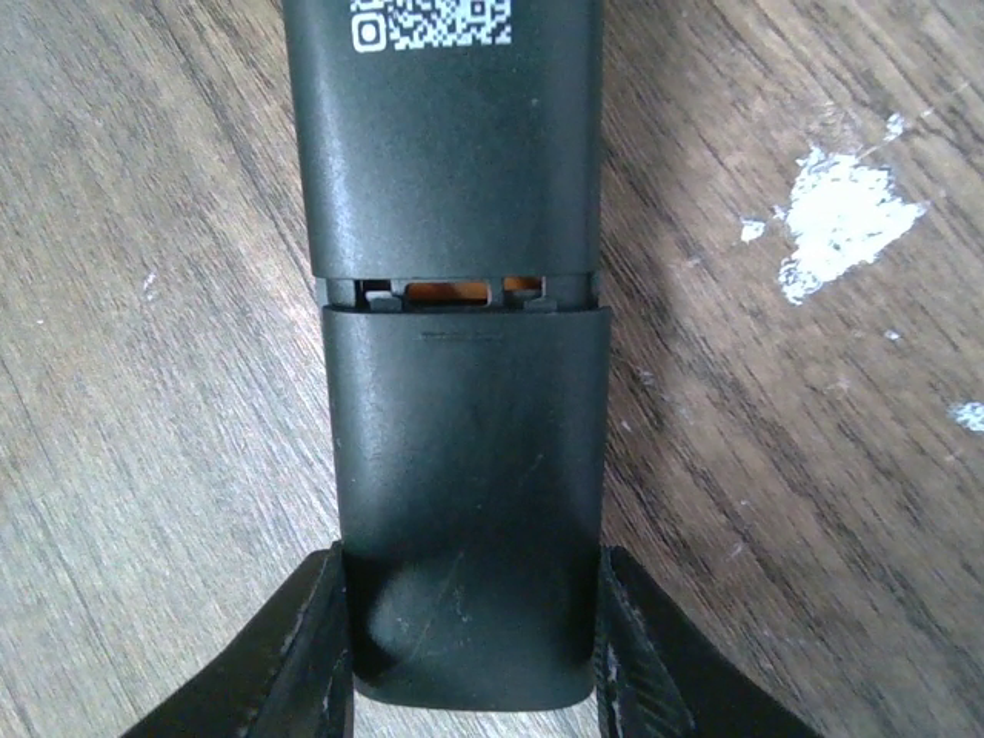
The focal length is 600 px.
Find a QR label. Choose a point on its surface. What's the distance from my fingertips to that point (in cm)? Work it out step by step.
Where the fingertips would meet: pixel (498, 585), depth: about 9.5 cm
QR label: pixel (385, 23), depth: about 6.8 cm
Forward = object depth - fingertip depth = 6.8 - 9.5 = -2.7 cm
Right of the fingertips: about -1.4 cm
Down from the fingertips: about -7.4 cm
Distance = sqrt(forward^2 + right^2 + down^2) = sqrt((-2.7)^2 + (-1.4)^2 + (-7.4)^2) = 8.0 cm
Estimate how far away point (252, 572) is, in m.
0.125
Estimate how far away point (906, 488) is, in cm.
8.4
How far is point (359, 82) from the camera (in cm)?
7.1
